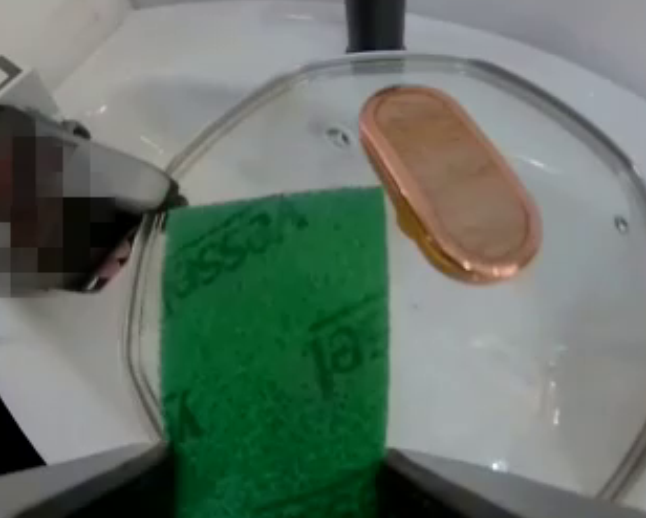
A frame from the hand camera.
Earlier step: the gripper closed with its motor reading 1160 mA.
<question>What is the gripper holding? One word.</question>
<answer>Sponge</answer>
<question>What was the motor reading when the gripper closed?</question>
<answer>The motor reading was 1160 mA.</answer>
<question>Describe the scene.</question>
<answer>A gripper holds a green scouring sponge with dark lettering over a clear glass lid. The lid has a copper-coloured oval handle and rests in or on a glossy white surface that looks like a basin. Another device, partly pixelated, comes in from the left, and a dark handle-like part is at the top.</answer>
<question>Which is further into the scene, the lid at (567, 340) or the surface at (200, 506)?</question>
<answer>The lid at (567, 340), by depth.</answer>
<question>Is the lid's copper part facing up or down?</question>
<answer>Facing up</answer>
